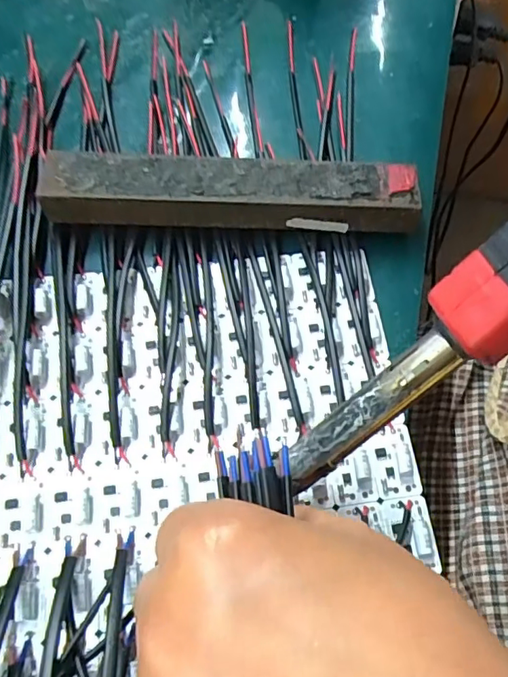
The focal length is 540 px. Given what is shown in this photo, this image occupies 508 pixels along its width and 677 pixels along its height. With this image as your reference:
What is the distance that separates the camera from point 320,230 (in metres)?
0.298

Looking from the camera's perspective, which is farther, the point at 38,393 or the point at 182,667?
the point at 38,393

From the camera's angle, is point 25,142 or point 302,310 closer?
point 302,310

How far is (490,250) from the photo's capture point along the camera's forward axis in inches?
6.31

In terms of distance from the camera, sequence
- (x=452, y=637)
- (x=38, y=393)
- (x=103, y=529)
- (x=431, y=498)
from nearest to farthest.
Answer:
(x=452, y=637), (x=103, y=529), (x=38, y=393), (x=431, y=498)

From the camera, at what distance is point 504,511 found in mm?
292

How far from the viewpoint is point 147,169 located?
0.988 ft

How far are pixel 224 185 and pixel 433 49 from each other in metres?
0.208

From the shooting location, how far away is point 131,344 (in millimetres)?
268

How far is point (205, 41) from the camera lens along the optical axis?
1.298ft

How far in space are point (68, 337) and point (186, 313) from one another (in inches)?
2.22

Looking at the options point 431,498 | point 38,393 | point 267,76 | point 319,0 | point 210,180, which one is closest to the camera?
point 38,393

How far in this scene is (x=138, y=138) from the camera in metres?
0.350

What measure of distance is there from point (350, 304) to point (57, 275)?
0.147 m

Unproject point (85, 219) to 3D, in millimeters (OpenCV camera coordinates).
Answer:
(-83, -57, 305)

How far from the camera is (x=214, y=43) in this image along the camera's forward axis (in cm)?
39.7

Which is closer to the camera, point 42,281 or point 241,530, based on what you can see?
point 241,530

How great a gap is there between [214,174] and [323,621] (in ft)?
0.778

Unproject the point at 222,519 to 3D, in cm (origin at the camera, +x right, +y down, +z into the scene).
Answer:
(-0.7, 4.5, 12.7)

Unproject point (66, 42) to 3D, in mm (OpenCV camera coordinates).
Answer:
(-115, -184, 403)

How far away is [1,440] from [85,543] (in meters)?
0.063

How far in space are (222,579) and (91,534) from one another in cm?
12.4

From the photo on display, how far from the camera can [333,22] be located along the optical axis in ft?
1.356
